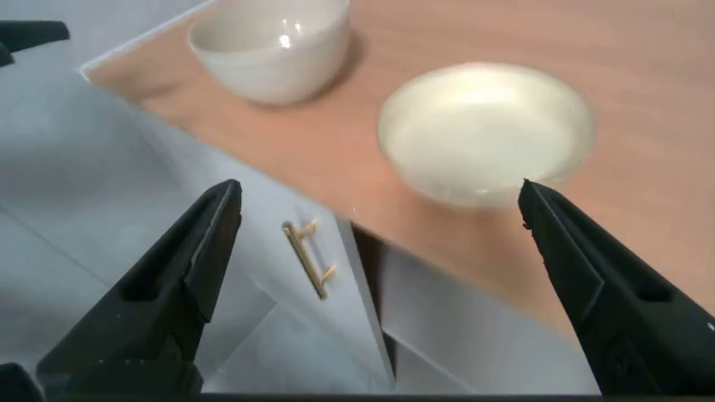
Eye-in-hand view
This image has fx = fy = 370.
(1) Would the small bowl near (x=487, y=124) be narrow enough to fit between fingers spread 40 cm apart?
A) No B) Yes
Solution: B
(2) Assuming the gold handle stays put, should the small bowl near (x=487, y=124) be carried down or up in the picture to reach it?
A) up B) down
Solution: B
(3) Would a person carrying the gold handle over to the small bowl near (x=487, y=124) have to move it toward the right or the left side of the photo?
A) right B) left
Solution: A
